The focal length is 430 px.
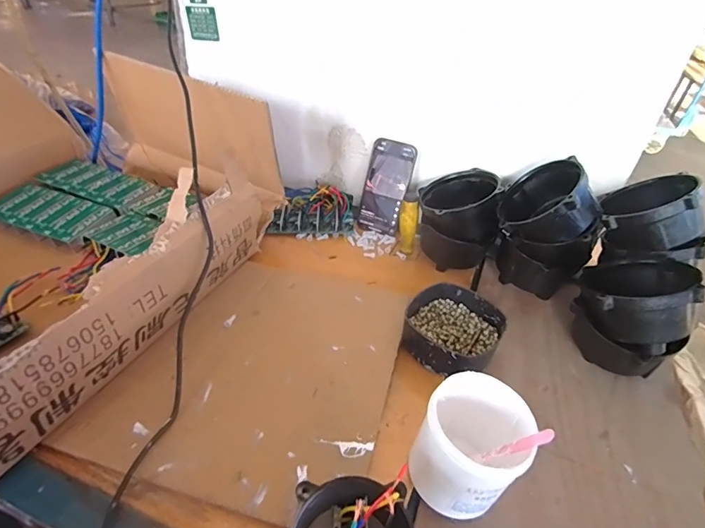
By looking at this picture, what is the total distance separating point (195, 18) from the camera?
0.77 meters

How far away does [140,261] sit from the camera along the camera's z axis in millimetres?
475

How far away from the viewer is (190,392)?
0.49 metres

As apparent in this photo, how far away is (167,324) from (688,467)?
24.56 inches

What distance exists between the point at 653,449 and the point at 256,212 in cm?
58.1

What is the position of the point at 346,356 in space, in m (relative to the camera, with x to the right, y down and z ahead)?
(-0.007, 0.115, 0.541)

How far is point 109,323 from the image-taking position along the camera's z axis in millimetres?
448

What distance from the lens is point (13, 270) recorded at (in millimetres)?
579

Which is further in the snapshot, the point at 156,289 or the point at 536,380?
the point at 536,380

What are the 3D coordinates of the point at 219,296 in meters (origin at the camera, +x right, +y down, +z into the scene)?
(-0.189, 0.045, 0.617)

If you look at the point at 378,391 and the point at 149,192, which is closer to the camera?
the point at 378,391

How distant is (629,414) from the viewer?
0.52 m

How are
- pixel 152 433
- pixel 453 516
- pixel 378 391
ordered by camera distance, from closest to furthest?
pixel 453 516 → pixel 152 433 → pixel 378 391

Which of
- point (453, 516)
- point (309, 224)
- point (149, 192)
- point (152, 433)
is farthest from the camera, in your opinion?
point (309, 224)

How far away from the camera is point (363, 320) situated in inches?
23.61

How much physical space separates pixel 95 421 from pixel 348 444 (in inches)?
10.46

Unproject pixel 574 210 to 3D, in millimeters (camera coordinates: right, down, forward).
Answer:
(295, -71, 562)

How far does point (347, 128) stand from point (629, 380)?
58.7 cm

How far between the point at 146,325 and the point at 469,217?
455mm

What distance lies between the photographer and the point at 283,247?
28.87 inches

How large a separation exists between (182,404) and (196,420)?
27mm

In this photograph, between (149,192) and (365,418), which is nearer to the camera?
(365,418)

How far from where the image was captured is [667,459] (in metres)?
0.47
